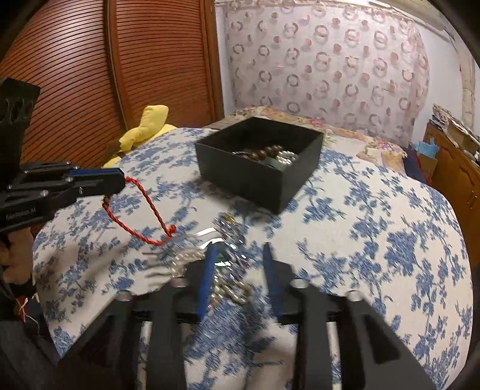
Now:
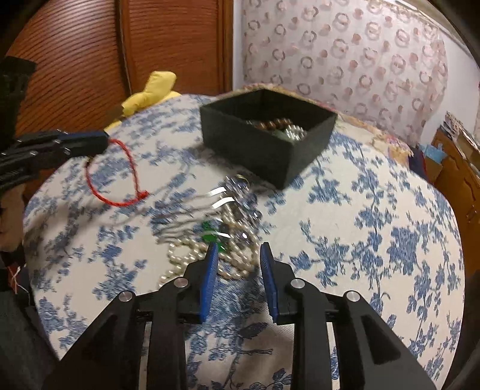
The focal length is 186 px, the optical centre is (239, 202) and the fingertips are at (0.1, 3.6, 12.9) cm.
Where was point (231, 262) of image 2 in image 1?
[237, 285]
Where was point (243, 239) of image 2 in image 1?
[245, 264]
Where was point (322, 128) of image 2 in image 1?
[311, 149]
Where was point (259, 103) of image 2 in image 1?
[250, 132]
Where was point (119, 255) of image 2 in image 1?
[131, 286]
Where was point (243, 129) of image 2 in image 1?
[236, 161]
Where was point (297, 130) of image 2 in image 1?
[288, 154]
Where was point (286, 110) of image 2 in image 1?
[275, 136]
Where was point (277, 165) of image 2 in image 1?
[271, 191]
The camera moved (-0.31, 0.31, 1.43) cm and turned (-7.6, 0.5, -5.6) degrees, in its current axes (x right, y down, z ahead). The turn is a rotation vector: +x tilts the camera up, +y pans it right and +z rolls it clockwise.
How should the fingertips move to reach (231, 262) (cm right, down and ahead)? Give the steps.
In image 1: (237, 285)
Lens distortion: small
Without the rotation = (237, 285) rotated by (7.6, -0.5, 5.6) degrees = (229, 256)
Parallax in y = 256 - 262 = -6 px, too small to triangulate
Estimated depth ≈ 13.5 cm
Right of the camera = (x - centre x) × depth / focal length = (231 - 239) × 13.5 / 186 = -0.6 cm
Down from the camera = (y - centre y) × depth / focal length = (262 - 202) × 13.5 / 186 = 4.4 cm
Offset = (right, down, depth) - fingertips = (-0.6, 4.4, 13.5) - (0.1, 3.6, 12.9) = (-0.7, 0.8, 0.6) cm
If I closed now, would that point be between the fingertips? yes
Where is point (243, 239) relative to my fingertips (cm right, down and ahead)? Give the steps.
In image 1: (245, 264)
Lens distortion: small
Without the rotation = (245, 264) rotated by (7.6, -0.5, 5.6) degrees = (239, 238)
Parallax in x = 239 - 243 = -4 px, too small to triangulate
Estimated depth ≈ 14.1 cm
Right of the camera = (x - centre x) × depth / focal length = (243 - 239) × 14.1 / 186 = 0.3 cm
Down from the camera = (y - centre y) × depth / focal length = (239 - 202) × 14.1 / 186 = 2.8 cm
Offset = (right, down, depth) - fingertips = (0.3, 2.8, 14.1) - (0.1, 3.6, 12.9) = (0.2, -0.8, 1.2) cm
If I closed now, would that point be between the fingertips? maybe
